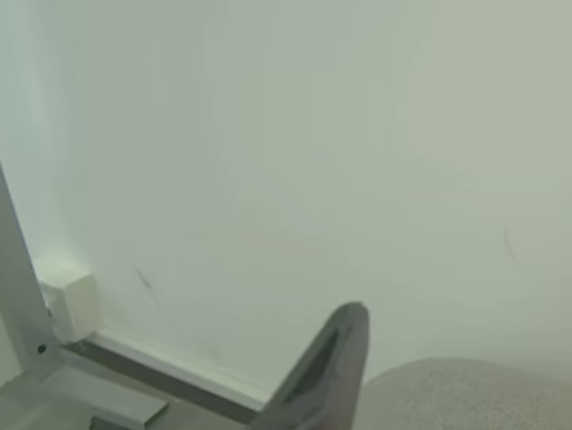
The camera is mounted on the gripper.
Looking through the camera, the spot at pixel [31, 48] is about 77.8 centimeters away.
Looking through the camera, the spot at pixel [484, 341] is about 53.2 centimeters away.
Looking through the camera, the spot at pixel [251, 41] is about 60.0 centimeters away.
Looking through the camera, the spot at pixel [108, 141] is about 74.9 centimeters away.
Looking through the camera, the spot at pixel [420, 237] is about 54.7 centimeters away.
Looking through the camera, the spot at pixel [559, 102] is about 44.3 centimeters away.
